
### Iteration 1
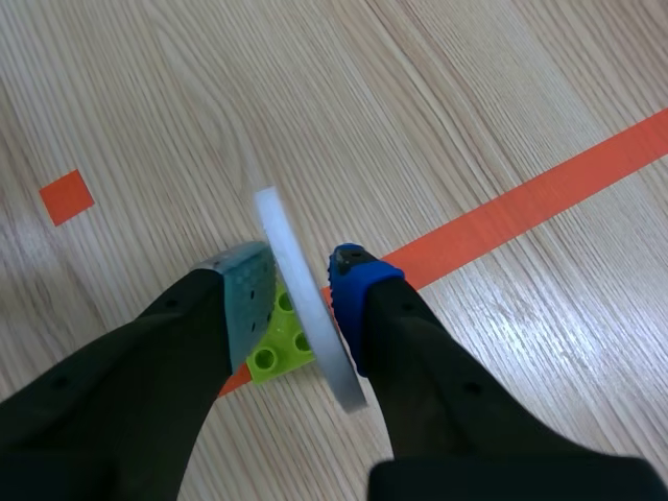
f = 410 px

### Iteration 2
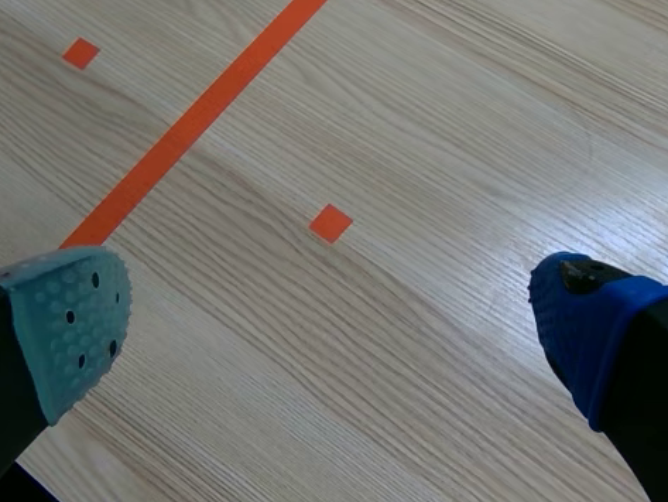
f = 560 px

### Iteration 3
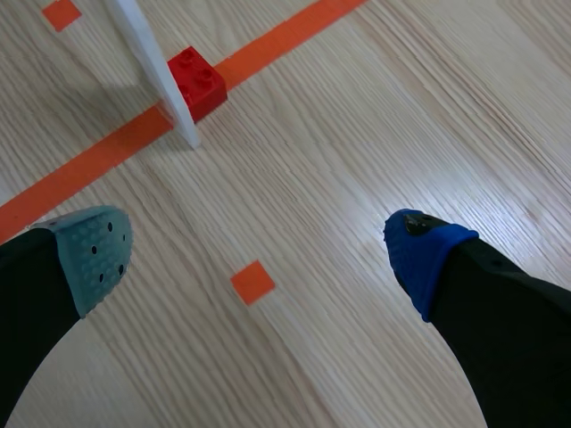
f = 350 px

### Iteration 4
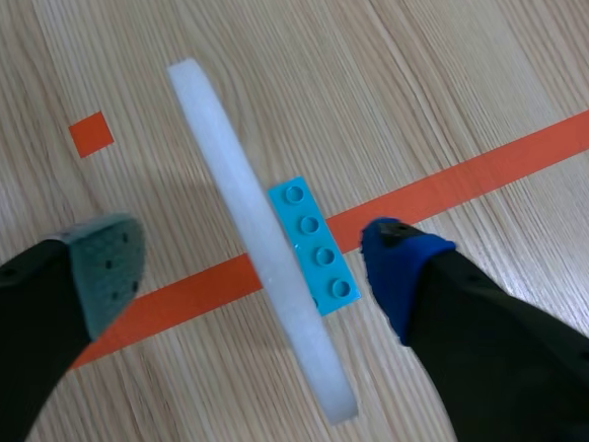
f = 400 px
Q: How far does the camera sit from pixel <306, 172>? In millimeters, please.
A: 215
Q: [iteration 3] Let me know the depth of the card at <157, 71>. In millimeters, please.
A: 146
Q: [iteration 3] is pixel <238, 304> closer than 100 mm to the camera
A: No.
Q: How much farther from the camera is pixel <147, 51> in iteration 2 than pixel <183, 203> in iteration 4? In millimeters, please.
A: 184
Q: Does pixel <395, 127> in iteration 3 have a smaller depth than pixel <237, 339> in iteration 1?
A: No.
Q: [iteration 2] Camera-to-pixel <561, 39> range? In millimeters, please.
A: 370
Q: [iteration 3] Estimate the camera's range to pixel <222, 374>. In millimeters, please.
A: 194
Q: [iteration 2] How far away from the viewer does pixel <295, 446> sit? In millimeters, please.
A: 301
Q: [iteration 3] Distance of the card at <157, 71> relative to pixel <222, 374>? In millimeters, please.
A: 159
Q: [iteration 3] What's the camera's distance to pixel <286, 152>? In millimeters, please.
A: 217
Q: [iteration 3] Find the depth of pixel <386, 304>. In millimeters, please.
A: 202
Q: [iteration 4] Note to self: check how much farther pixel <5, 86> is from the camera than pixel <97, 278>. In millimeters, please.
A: 114
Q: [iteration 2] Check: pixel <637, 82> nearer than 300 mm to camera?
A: No.
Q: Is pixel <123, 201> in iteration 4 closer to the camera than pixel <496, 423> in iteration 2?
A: Yes.
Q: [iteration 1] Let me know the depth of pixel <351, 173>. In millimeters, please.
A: 195
